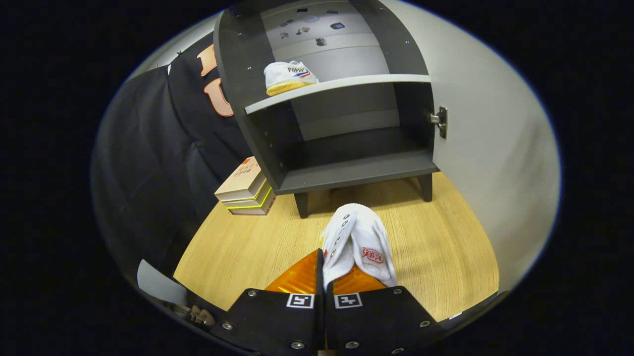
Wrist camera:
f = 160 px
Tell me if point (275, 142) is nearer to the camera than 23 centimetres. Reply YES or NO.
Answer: NO
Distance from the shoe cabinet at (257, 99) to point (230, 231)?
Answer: around 42 centimetres
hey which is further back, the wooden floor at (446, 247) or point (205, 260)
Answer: point (205, 260)
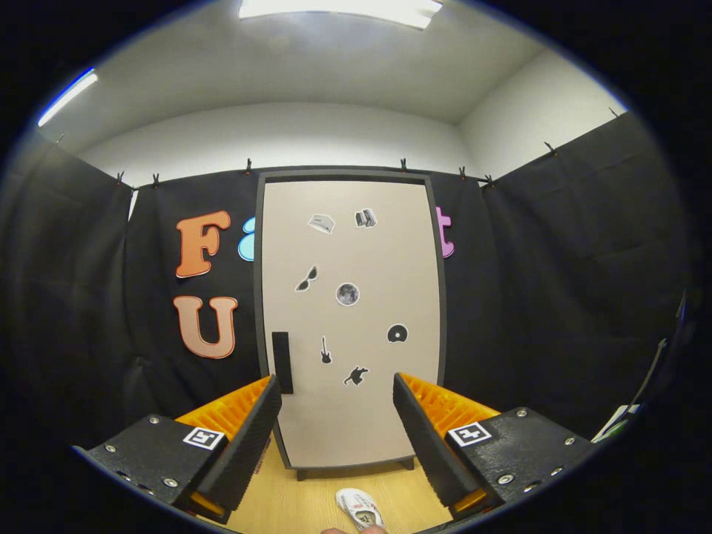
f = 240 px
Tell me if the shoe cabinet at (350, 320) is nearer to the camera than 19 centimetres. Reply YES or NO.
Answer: NO
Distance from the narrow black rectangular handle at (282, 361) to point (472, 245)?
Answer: around 112 centimetres
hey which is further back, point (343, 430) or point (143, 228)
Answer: point (143, 228)
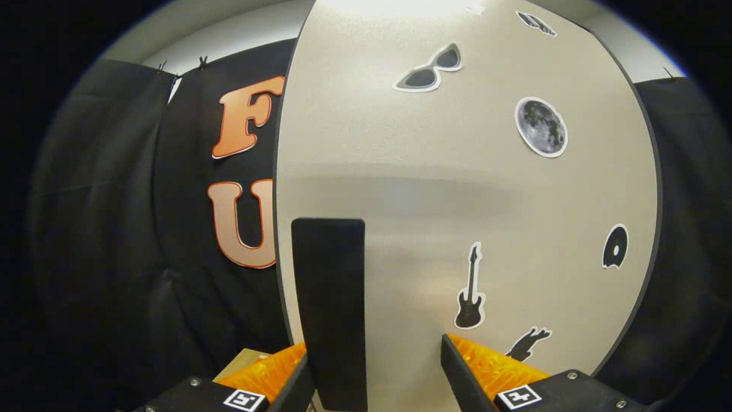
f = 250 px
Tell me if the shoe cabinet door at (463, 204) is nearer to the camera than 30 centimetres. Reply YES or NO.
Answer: YES
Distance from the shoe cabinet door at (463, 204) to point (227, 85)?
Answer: around 99 centimetres
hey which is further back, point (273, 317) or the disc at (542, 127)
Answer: point (273, 317)
